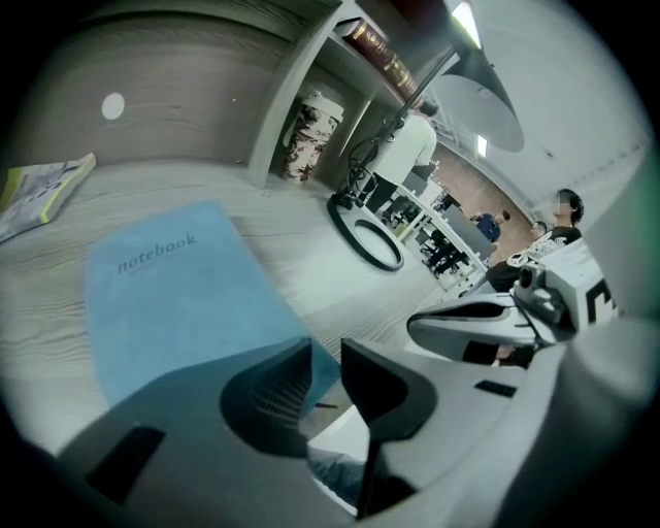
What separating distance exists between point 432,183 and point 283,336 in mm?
2512

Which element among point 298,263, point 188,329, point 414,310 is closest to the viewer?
point 188,329

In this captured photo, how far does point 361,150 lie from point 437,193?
222.3 centimetres

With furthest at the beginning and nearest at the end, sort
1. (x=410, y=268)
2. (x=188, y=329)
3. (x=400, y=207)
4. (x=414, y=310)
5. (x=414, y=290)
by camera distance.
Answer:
1. (x=400, y=207)
2. (x=410, y=268)
3. (x=414, y=290)
4. (x=414, y=310)
5. (x=188, y=329)

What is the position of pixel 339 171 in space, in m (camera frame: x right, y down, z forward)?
(0.040, -0.268, 0.414)

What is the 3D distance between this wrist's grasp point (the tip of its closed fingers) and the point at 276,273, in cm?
8.3

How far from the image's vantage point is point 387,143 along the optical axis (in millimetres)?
228

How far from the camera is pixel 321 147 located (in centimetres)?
27.9

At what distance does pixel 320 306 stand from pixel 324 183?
39.1 cm

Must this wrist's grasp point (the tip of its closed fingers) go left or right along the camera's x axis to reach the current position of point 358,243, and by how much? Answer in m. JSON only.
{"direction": "right", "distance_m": 0.044}

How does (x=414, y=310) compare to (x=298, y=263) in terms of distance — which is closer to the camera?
(x=298, y=263)

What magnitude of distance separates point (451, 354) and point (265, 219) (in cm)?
24.7

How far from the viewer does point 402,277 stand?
0.884 ft

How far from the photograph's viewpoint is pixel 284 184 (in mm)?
303

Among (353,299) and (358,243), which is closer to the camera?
(353,299)

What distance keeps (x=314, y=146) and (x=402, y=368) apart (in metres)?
0.353

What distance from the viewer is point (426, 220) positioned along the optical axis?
2475 millimetres

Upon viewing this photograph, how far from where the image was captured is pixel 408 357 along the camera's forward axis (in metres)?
0.064

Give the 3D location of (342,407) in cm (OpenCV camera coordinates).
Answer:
(1.3, 11.4, 9.6)

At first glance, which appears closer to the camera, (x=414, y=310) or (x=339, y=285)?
(x=339, y=285)

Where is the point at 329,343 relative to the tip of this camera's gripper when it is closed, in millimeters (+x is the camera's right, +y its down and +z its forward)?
(-5, 18, 18)

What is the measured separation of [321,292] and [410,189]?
96.68 inches

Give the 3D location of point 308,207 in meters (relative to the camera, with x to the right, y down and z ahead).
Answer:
(-0.032, -0.103, 0.278)

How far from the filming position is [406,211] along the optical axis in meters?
2.741

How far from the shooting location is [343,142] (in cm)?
37.4

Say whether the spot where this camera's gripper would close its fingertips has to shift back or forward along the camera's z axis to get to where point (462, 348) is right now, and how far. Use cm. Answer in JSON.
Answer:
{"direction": "back", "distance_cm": 2.8}

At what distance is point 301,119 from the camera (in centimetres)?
23.0
